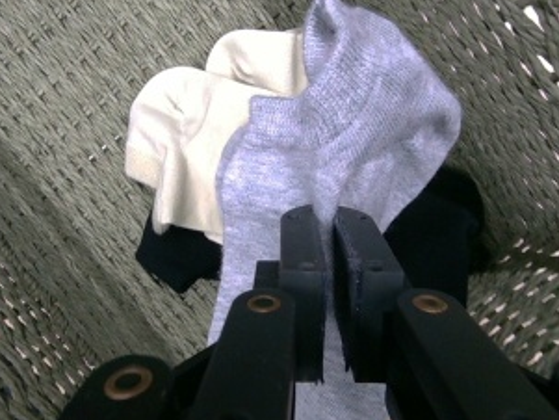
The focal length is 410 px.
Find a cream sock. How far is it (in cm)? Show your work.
Pixel: (190, 106)
Endpoints: (156, 231), (211, 75)
Size in the image = √((211 - 156)² + (231 - 75)²) = 165 px
Physical size ≈ 8.6 cm
Depth = focal length × physical size / size in the image = 410 × 8.6 / 165 = 21.4 cm
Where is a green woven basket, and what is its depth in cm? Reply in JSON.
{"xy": [23, 69], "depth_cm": 23.1}
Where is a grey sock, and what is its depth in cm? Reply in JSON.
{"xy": [346, 145], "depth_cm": 11.4}
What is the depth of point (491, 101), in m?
0.175
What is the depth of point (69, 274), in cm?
24.0
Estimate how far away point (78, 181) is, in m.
0.235
